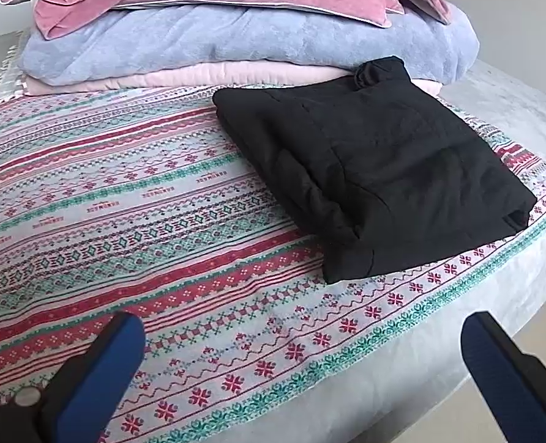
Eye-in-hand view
1. Can you measure the point at <129, 96> to the point at <276, 180> in meters?
0.390
2. Find the distance between the point at <46, 243> and the camera. Report lengths in meters.
0.346
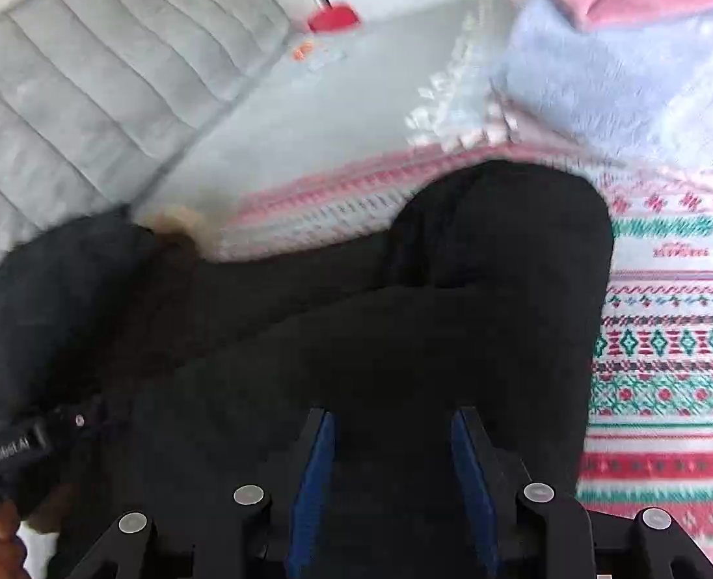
3. Can you measure the point at <138, 534> to the point at <572, 84> in meters?
0.275
4. Find the distance between the point at <323, 455> and the camera. Report lengths in meters.
0.101
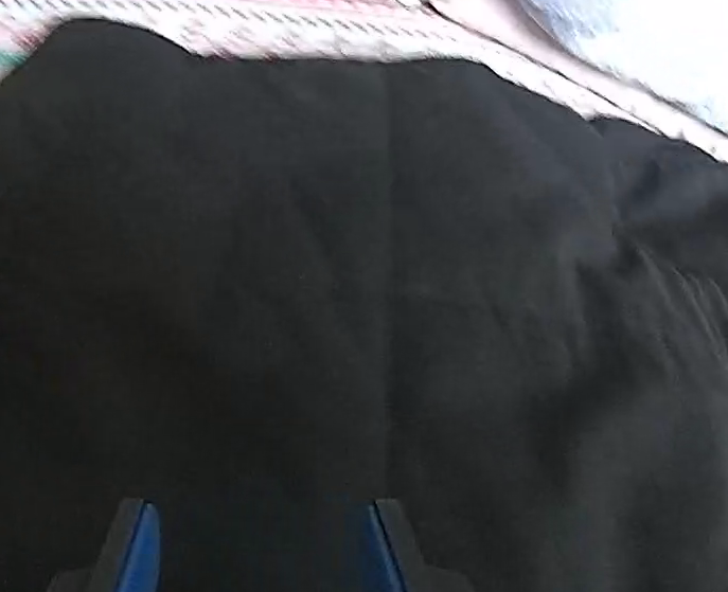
5. Can you measure the point at <389, 433> to the point at <229, 323> in meters?
0.066
6. Find the distance between the point at <266, 491> and the camera. Report lengths in meters.
0.180
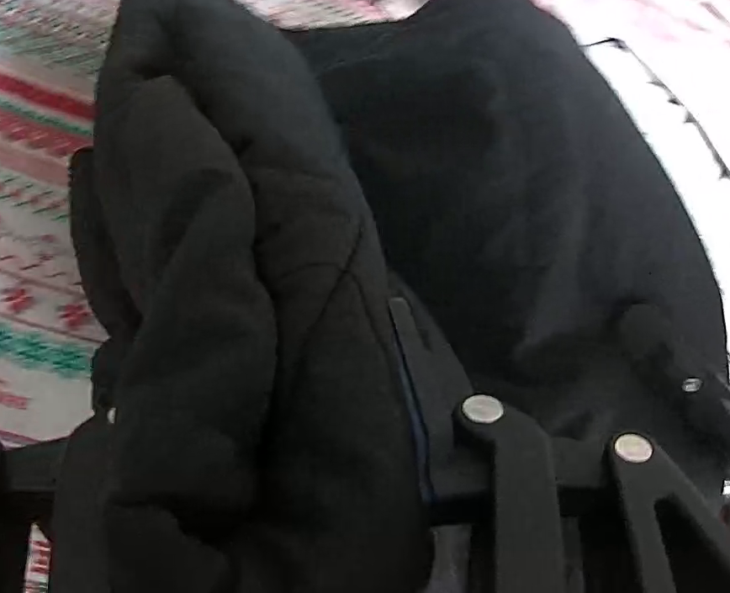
7. Can you measure the point at <243, 479> to the point at <37, 405> in meters?
0.151
8. Find the distance between the point at <728, 198> and the camera. Report lengths in meters.
0.554
